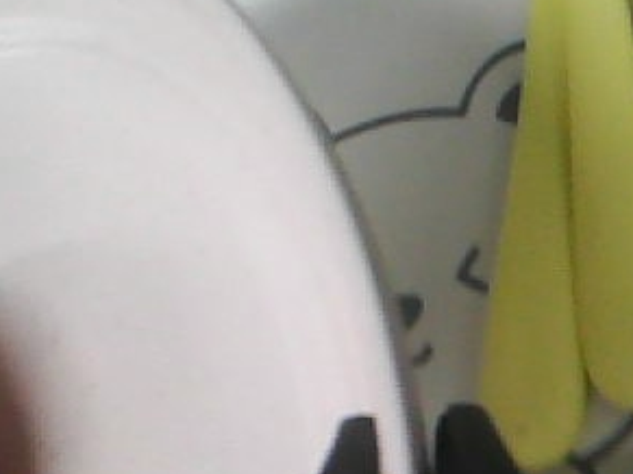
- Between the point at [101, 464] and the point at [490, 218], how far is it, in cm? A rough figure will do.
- Roughly 11 centimetres.
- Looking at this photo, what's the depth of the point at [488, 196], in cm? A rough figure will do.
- Depth: 24 centimetres.
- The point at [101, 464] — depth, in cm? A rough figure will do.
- Approximately 16 centimetres.
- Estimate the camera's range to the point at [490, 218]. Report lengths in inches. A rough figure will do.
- 9 inches, roughly.
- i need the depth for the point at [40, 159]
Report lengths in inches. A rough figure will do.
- 7 inches.
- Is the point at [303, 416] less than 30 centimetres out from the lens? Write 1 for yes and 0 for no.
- 1
